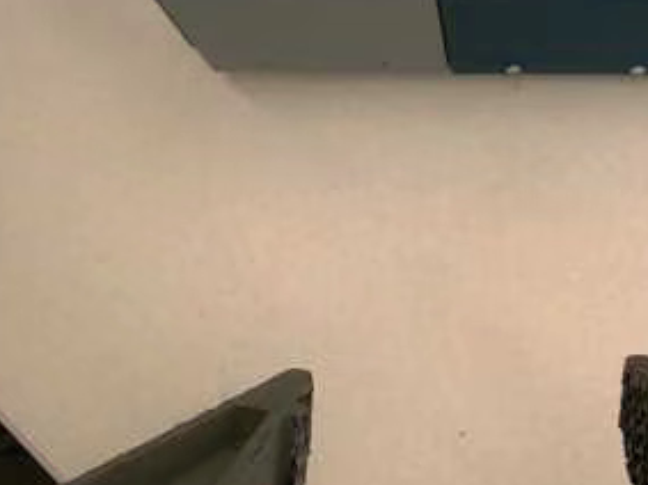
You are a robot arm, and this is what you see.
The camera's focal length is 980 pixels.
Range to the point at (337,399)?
approximately 38 centimeters

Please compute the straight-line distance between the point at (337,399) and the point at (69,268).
approximately 13 centimeters

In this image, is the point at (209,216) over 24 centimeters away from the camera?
yes

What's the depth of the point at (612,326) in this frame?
approximately 37 centimeters

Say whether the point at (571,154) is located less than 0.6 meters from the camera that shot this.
yes

